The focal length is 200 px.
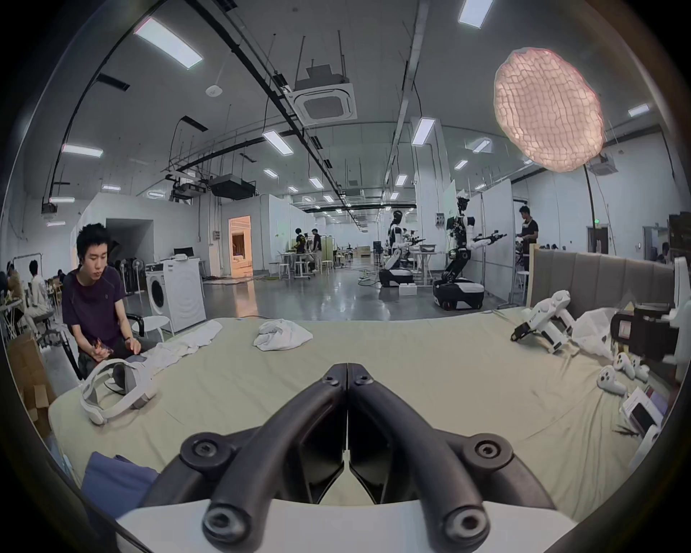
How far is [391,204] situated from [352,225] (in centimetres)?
159.7

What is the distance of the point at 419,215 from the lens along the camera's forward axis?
561.3 cm

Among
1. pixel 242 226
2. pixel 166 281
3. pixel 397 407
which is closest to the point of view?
pixel 397 407

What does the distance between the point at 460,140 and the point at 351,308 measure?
672.8 cm

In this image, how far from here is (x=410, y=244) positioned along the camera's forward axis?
401.7cm

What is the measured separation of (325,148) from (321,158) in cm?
41.0

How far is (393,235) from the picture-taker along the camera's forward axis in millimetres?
4058

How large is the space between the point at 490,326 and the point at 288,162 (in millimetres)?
7721

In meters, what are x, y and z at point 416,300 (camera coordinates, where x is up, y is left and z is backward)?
(-0.373, -1.101, -3.066)

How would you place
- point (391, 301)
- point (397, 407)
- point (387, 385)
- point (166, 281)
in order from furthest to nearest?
point (391, 301), point (166, 281), point (387, 385), point (397, 407)

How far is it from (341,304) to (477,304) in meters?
1.995

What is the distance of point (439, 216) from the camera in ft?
17.807

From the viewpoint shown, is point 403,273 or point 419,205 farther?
point 419,205

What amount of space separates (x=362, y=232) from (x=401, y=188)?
2219mm

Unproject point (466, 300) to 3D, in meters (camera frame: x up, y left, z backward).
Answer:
(-0.305, -1.569, -2.350)

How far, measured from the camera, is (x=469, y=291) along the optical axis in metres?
2.333

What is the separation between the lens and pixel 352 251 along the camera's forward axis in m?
6.992

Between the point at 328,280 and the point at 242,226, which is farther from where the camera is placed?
the point at 242,226

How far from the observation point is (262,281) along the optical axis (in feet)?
18.264

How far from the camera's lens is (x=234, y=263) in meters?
6.664

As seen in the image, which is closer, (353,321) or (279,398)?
(279,398)

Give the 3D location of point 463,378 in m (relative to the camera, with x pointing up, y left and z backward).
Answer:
(-0.291, -0.337, -0.475)

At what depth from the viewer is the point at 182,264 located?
6.352 ft
